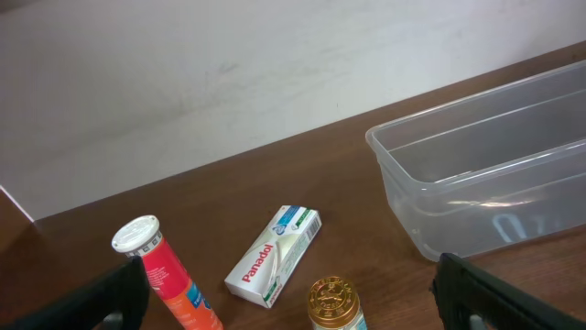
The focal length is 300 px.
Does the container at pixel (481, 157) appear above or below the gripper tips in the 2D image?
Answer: Above.
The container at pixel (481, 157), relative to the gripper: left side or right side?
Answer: Right.
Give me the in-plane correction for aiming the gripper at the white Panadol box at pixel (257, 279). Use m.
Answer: Left by 0.035 m and down by 0.153 m.
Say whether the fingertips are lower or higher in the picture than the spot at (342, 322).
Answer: Higher.
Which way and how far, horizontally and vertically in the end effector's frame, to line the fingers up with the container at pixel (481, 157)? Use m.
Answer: Right by 0.226 m and down by 0.076 m.
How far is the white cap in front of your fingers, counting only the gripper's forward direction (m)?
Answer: 0.087 m.
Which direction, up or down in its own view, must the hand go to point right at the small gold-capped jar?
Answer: Down.
